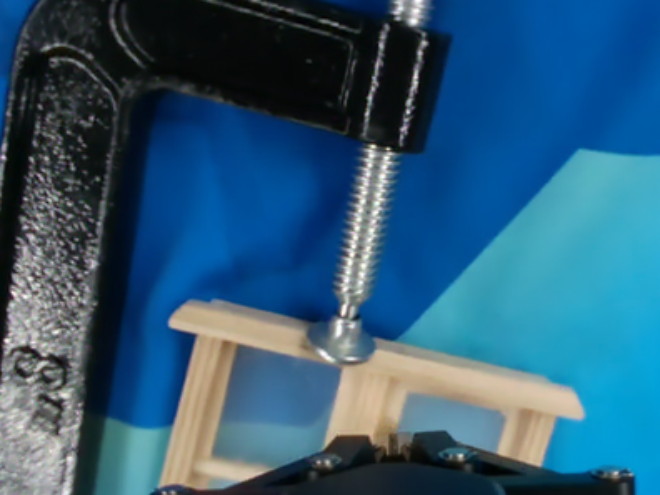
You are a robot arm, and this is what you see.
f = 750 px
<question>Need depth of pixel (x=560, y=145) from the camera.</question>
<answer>Around 10.0 inches</answer>
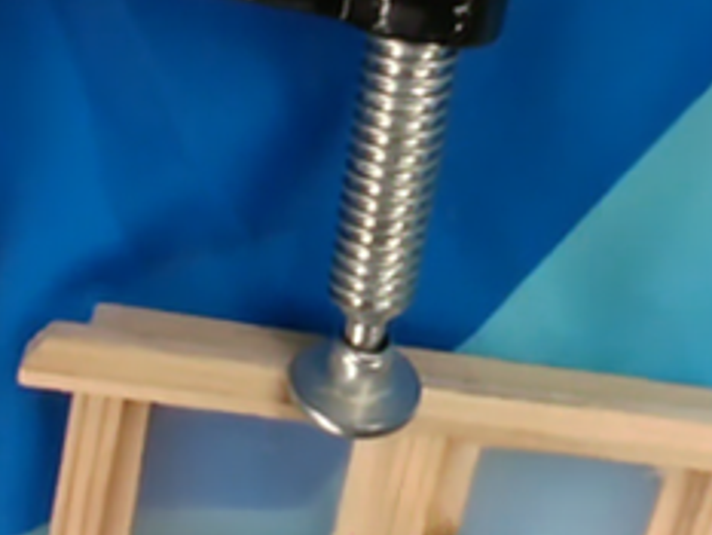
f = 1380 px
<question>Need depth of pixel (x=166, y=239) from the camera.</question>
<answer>Around 10.0 inches</answer>
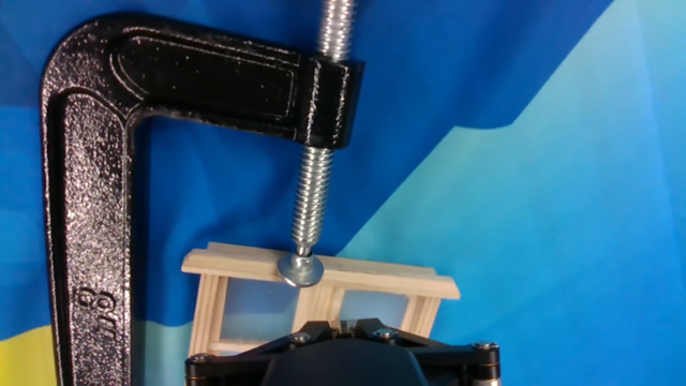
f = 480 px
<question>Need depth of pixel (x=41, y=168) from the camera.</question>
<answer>Around 8.9 inches</answer>
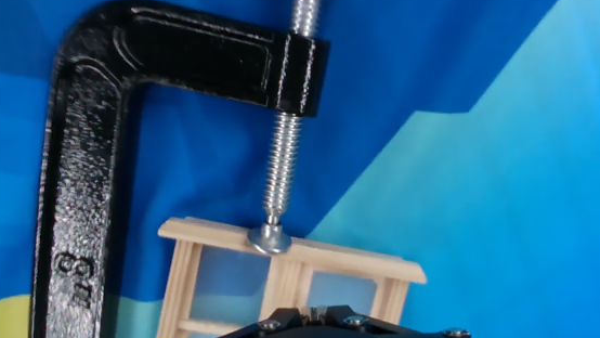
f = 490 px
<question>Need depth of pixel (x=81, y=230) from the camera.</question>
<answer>Around 10.5 inches</answer>
